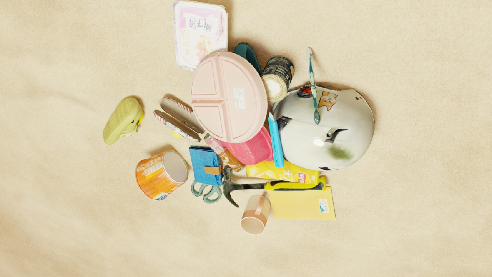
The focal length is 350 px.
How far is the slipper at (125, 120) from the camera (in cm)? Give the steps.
Opposite edges: (136, 98), (107, 144)
Real size across the line of sight ≈ 17.0 cm
Size in the image = sqrt((136 - 107)^2 + (144 - 98)^2) = 54 px
Distance from the camera = focal length * real size / size in the image = 350 * 17.0 / 54 = 110.2 cm
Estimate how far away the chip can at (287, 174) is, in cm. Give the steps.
Opposite edges: (246, 166), (319, 174)
Real size across the line of sight ≈ 21.9 cm
Size in the image = sqrt((319 - 246)^2 + (174 - 166)^2) = 73 px
Distance from the camera = focal length * real size / size in the image = 350 * 21.9 / 73 = 105.0 cm
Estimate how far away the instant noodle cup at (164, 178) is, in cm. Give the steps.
Opposite edges: (140, 189), (181, 156)
Real size across the line of sight ≈ 17.0 cm
Size in the image = sqrt((181 - 140)^2 + (189 - 156)^2) = 53 px
Distance from the camera = focal length * real size / size in the image = 350 * 17.0 / 53 = 112.3 cm
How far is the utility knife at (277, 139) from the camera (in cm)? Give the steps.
Opposite edges: (270, 112), (278, 168)
Real size across the line of sight ≈ 14.1 cm
Size in the image = sqrt((278 - 270)^2 + (168 - 112)^2) = 57 px
Distance from the camera = focal length * real size / size in the image = 350 * 14.1 / 57 = 86.6 cm
